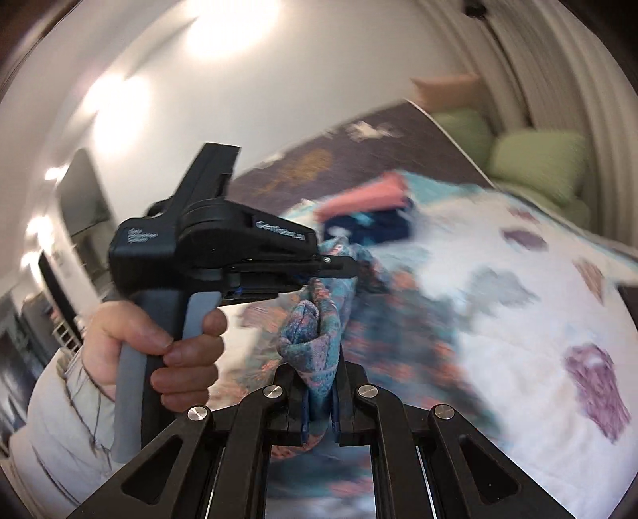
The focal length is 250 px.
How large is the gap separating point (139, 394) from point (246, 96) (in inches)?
63.03

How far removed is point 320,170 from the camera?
1.10 m

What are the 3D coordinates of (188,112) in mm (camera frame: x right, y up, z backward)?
(-864, 1093, -1149)

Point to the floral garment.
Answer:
(316,339)

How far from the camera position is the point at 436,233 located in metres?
0.45

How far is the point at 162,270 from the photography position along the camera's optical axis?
10.3 centimetres

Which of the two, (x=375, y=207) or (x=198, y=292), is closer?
(x=198, y=292)

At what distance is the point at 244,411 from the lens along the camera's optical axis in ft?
0.23

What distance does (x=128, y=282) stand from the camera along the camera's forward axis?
0.334ft

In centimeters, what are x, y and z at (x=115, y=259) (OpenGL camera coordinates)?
(-9.9, 1.0, -8.7)

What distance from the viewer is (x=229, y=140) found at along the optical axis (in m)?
1.26

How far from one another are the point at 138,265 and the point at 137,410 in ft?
0.25

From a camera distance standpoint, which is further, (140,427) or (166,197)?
(166,197)

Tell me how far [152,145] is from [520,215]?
2027 millimetres

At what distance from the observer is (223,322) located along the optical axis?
136 millimetres

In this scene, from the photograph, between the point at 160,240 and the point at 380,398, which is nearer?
the point at 380,398

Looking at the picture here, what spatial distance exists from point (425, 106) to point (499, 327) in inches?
52.11

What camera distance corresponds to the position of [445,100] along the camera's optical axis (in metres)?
0.91
